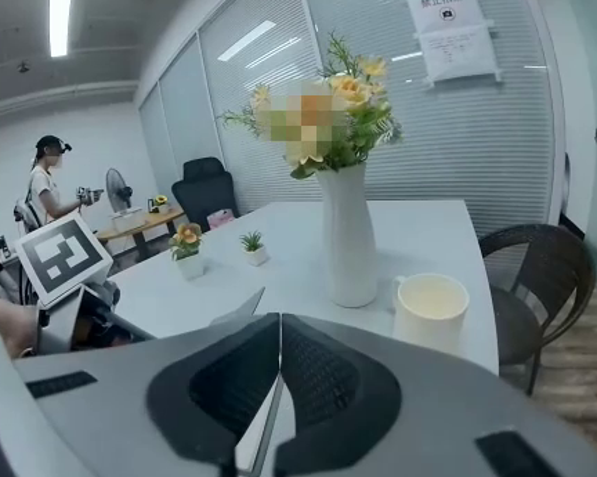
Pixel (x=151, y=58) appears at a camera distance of six feet.
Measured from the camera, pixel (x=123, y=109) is seven feet away.
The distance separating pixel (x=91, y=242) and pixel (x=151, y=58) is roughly eleven feet.
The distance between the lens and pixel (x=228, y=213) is five feet.
